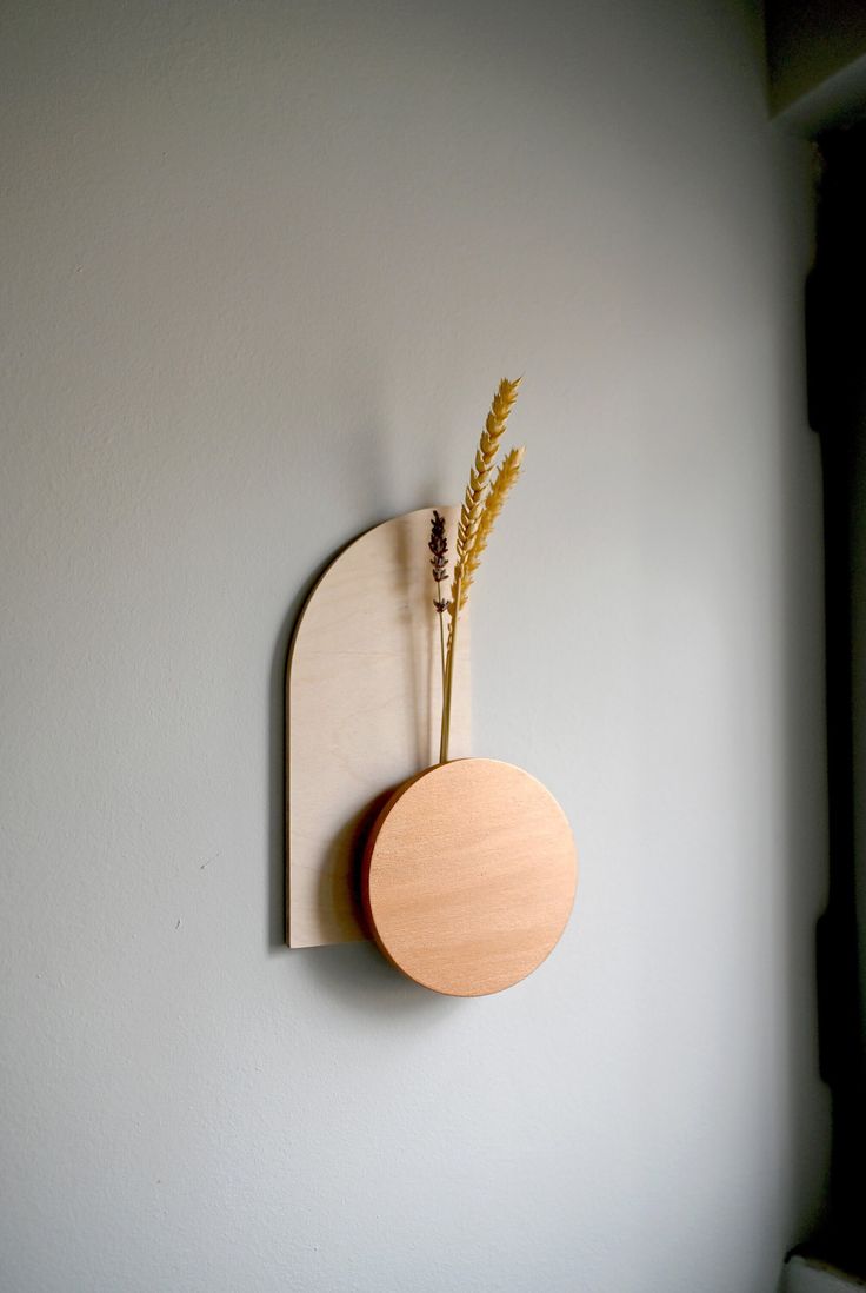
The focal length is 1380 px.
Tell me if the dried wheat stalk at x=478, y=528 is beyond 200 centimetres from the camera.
No
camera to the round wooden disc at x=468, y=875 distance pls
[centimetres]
63.0 centimetres
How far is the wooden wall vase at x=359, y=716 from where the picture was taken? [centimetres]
62.5 centimetres
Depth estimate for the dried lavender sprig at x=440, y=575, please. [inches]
25.0 inches
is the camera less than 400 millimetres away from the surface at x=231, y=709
No
